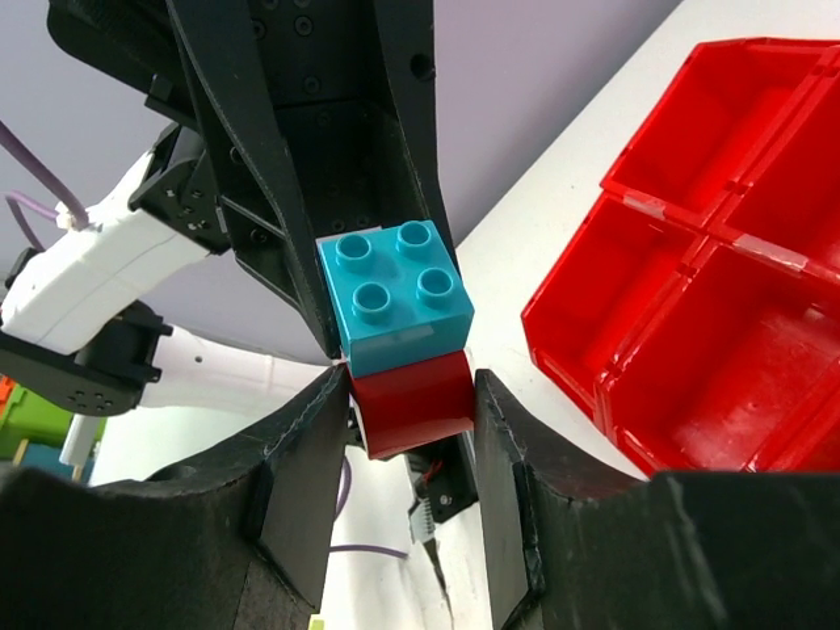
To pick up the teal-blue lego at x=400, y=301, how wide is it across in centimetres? 3.3 centimetres
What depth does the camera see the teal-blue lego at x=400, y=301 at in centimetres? 12.8 centimetres
